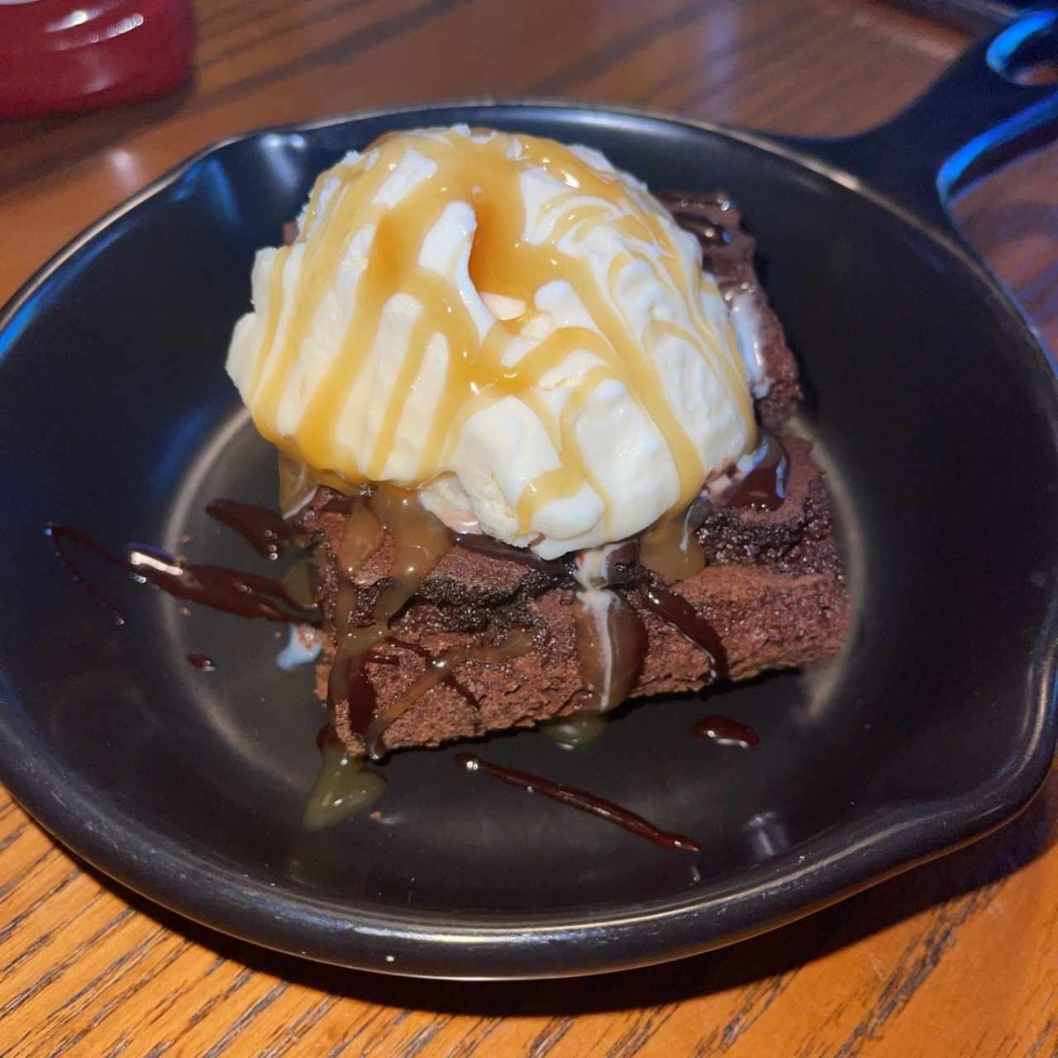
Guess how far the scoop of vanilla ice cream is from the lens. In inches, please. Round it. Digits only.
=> 8
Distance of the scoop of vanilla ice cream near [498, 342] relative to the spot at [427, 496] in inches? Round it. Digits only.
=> 1
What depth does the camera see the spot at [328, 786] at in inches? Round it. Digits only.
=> 9
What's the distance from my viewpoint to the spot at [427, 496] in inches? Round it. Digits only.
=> 9
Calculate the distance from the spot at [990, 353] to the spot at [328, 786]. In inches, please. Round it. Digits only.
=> 5
